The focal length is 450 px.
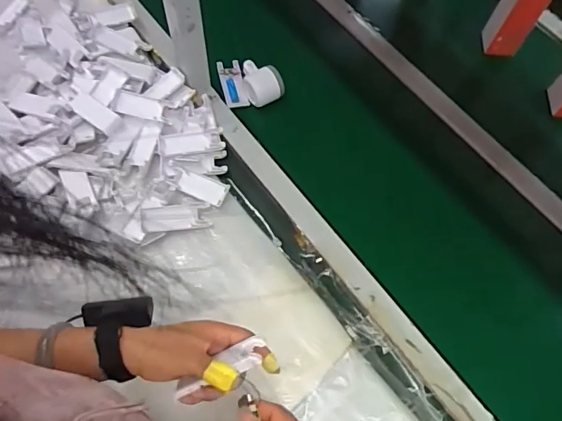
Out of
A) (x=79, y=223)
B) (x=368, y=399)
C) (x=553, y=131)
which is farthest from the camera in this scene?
(x=553, y=131)

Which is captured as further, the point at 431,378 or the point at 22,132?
the point at 22,132

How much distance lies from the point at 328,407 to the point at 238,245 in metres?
0.257

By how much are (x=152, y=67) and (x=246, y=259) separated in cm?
38.0

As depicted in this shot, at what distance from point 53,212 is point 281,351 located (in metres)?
0.391

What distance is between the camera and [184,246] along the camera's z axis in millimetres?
675

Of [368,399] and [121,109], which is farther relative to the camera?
[121,109]

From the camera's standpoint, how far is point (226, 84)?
0.819 m

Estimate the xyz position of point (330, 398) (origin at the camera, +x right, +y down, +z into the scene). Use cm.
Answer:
(6.6, 25.0, 60.3)

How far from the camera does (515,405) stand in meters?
0.666

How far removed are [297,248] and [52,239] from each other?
357 mm

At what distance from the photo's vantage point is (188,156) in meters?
0.722

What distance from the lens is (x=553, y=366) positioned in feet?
2.260

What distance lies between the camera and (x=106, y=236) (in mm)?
669

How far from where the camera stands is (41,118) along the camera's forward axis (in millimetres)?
716

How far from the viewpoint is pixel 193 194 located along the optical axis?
703mm

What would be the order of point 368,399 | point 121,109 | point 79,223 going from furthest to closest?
1. point 121,109
2. point 79,223
3. point 368,399

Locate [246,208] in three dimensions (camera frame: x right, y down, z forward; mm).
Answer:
(-54, -3, 705)

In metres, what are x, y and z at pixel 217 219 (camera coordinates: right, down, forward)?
(-0.096, 0.013, 0.691)

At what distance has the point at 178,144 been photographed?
0.726 m

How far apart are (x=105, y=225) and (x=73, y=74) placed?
11.05 inches

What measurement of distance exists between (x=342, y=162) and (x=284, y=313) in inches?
12.43

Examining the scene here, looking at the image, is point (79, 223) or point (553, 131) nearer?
point (79, 223)
